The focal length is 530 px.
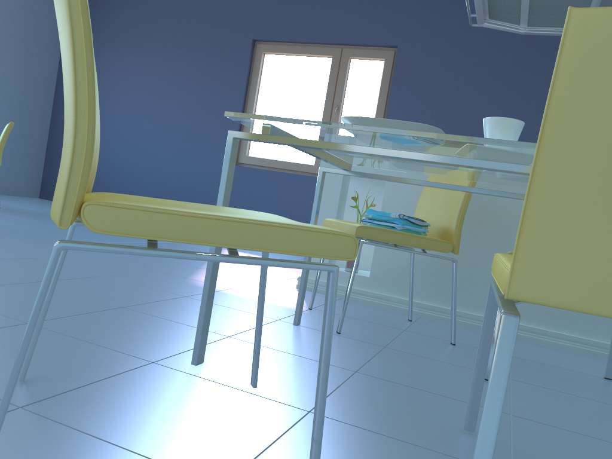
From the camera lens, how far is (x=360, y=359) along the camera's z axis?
5.04 ft

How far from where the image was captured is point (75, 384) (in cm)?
102

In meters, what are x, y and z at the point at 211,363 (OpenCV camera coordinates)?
(-0.23, 0.32, 1.27)

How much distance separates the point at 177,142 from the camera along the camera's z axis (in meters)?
5.56

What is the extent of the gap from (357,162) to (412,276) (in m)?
0.75

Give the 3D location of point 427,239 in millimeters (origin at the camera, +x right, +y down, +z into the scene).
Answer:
(430, 37, 1875)

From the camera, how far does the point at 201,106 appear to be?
17.9 ft

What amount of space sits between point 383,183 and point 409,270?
61 centimetres

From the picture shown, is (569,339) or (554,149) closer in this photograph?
(554,149)

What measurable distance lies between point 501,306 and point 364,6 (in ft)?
15.3

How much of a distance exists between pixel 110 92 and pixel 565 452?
586cm

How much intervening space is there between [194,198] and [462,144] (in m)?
4.67

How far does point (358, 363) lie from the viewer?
1487mm

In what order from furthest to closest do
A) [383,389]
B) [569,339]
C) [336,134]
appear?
[569,339]
[383,389]
[336,134]

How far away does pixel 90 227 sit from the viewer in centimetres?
67

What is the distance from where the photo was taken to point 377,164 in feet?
5.48

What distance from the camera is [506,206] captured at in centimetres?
234

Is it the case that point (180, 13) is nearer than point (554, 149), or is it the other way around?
point (554, 149)

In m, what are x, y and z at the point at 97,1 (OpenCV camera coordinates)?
(-2.36, -2.58, 5.99)

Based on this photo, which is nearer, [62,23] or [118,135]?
[62,23]

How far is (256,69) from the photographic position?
530cm

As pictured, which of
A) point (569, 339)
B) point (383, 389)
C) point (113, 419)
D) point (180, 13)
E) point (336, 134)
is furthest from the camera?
point (180, 13)

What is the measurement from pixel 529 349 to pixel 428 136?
1420 millimetres
